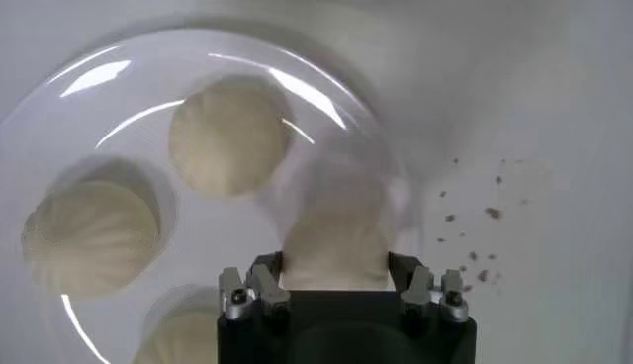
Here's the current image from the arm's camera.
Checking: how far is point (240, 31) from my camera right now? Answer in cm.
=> 25.6 cm
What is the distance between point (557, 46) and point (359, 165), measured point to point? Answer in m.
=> 0.211 m
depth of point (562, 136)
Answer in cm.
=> 28.9 cm
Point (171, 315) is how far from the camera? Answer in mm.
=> 251 mm
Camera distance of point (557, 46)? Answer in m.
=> 0.288 m
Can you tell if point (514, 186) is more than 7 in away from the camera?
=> Yes
